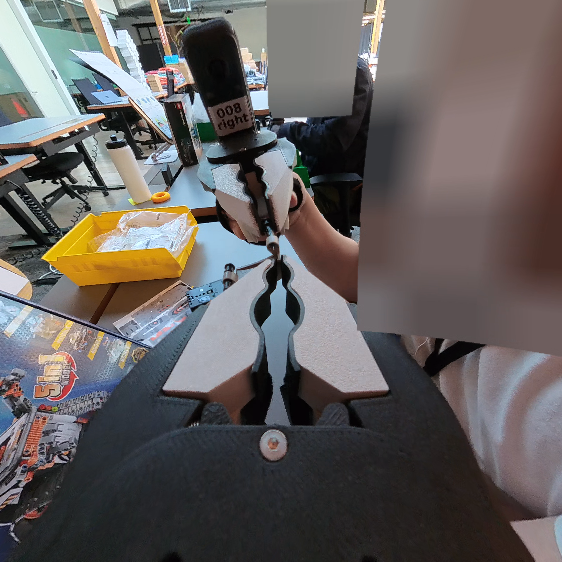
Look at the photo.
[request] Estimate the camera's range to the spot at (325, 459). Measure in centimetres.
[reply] 5 cm
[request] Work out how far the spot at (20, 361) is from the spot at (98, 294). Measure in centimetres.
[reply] 34 cm
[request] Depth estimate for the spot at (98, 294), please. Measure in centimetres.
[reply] 58 cm
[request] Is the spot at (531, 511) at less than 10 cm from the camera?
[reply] no
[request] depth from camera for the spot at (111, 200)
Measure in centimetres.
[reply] 277 cm
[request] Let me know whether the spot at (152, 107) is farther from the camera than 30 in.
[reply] yes
